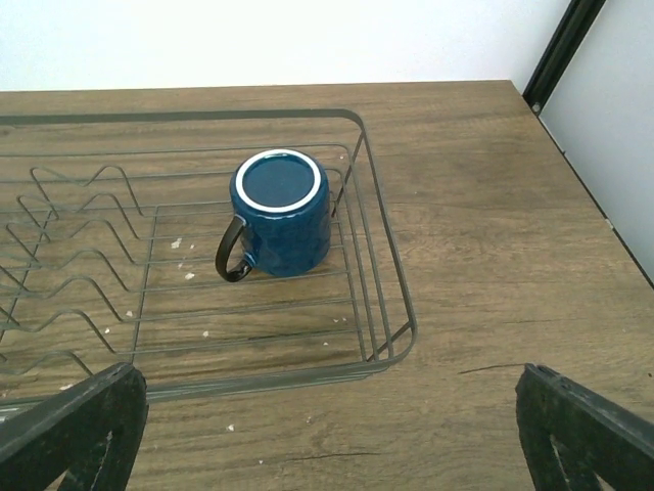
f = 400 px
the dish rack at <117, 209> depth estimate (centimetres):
44.3
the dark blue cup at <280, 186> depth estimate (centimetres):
33.0
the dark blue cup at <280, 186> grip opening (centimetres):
8.2
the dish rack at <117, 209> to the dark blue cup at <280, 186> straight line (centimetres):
22.6
